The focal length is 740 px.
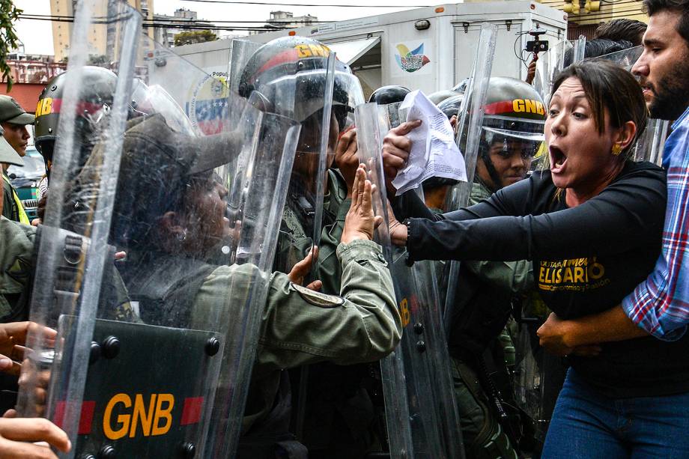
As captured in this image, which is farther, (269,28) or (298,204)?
(269,28)

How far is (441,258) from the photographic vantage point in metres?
2.33

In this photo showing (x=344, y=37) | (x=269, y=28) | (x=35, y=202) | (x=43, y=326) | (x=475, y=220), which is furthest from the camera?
(x=269, y=28)

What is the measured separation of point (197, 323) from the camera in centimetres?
168

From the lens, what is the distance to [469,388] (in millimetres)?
3176

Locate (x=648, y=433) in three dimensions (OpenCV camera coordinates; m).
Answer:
(0.89, 0.60, 2.18)

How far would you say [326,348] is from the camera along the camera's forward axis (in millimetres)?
2078

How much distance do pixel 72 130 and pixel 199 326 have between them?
56cm

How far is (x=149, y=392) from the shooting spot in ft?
5.05

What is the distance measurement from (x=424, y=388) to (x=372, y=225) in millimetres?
749

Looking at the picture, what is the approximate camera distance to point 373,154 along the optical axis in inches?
101

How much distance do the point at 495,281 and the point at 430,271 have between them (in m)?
0.39

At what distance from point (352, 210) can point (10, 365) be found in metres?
1.20

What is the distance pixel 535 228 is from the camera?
2.22 metres

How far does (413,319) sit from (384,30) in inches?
413

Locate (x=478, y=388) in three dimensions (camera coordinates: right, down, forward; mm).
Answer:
(577, 689, 3209)

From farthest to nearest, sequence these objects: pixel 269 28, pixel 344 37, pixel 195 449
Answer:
pixel 269 28
pixel 344 37
pixel 195 449

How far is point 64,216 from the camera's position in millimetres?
1293

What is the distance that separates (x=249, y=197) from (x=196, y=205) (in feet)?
0.81

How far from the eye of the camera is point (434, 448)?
2750mm

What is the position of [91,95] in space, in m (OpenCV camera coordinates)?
(-0.45, -0.24, 1.34)

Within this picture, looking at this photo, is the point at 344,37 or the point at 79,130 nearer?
the point at 79,130

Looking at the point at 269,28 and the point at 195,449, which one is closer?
the point at 195,449
